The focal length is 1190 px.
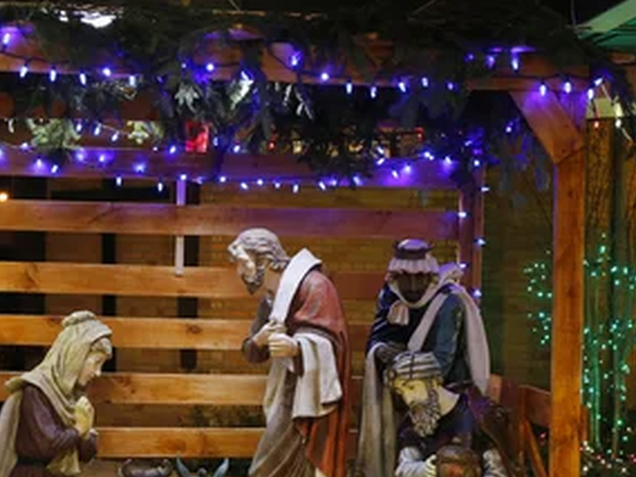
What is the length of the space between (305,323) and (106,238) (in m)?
6.45

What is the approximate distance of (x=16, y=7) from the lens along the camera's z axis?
4.58 m

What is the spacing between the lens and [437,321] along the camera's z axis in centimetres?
577

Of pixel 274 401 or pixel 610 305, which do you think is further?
pixel 610 305

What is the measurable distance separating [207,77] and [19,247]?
8745 millimetres

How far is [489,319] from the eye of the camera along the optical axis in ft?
40.6

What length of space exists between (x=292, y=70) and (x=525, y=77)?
937 millimetres

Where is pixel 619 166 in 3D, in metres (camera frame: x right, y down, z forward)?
(2.63, -0.62, 10.76)

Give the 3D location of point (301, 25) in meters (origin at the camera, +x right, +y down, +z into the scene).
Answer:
(-0.07, -0.83, 4.73)

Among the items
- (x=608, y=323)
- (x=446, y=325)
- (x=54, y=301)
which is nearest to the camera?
(x=446, y=325)

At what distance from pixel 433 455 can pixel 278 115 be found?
1901 millimetres

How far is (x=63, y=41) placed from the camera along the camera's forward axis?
4562mm

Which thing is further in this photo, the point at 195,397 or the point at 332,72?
the point at 195,397

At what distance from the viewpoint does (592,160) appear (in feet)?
38.8

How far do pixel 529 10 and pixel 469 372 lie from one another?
175 cm

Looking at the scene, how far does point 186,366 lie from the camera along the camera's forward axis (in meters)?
11.4

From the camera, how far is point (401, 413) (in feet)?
19.3

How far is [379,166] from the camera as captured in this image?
270 inches

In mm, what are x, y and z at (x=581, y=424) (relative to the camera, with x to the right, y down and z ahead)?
(1069, 760, 4938)

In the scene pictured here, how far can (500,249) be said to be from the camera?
12305mm

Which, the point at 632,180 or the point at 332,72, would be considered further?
the point at 632,180

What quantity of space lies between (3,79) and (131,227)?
4.58ft

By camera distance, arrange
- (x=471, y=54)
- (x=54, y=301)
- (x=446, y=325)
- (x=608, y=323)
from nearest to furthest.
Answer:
(x=471, y=54) → (x=446, y=325) → (x=608, y=323) → (x=54, y=301)
